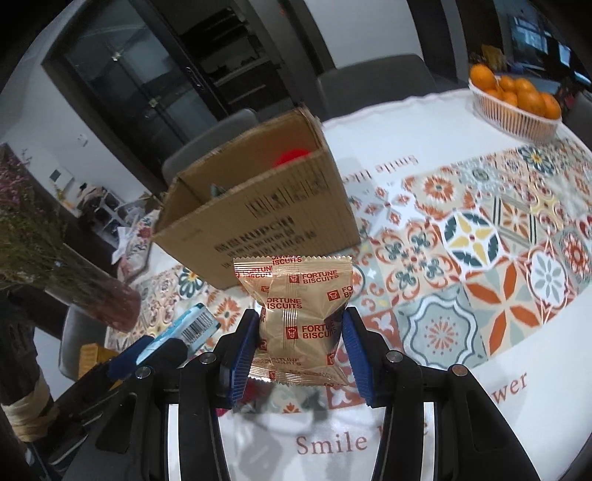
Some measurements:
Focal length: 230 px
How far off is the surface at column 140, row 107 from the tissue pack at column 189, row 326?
About 1.679 m, straight-line.
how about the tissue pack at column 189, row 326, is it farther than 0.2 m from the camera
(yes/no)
No.
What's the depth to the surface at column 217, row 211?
I'd say 0.217 m.
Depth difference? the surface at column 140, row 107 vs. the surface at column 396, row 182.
Just about 0.682 m.
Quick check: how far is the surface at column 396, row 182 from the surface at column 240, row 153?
Just about 0.246 m.
